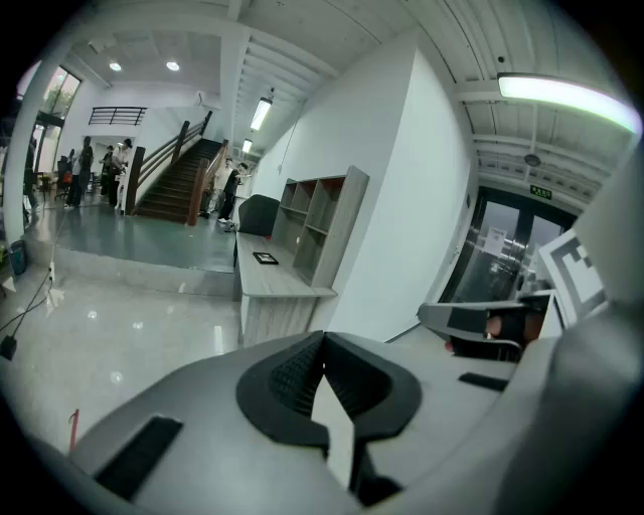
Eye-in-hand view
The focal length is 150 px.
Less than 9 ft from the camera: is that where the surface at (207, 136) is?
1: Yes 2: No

2

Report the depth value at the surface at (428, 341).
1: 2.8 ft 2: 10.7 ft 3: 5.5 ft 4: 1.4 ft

3

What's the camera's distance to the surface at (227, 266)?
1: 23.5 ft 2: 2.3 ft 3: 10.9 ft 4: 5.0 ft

4

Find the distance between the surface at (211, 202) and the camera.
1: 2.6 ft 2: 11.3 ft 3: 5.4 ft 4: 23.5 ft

2

